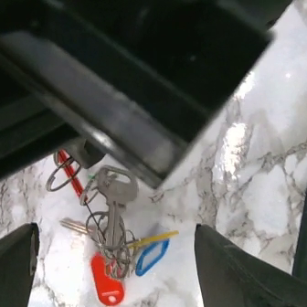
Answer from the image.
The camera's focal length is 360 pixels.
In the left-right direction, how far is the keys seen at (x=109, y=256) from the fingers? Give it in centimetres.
Left: 1.0 cm.

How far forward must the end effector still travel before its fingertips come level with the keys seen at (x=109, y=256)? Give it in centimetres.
6.4 cm.

